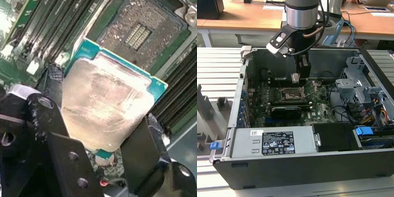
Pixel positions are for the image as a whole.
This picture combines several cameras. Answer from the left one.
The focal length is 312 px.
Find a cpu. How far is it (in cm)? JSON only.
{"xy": [104, 99], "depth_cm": 14.1}
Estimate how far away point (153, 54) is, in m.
0.248
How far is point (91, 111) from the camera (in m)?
0.144
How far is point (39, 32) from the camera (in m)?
0.238
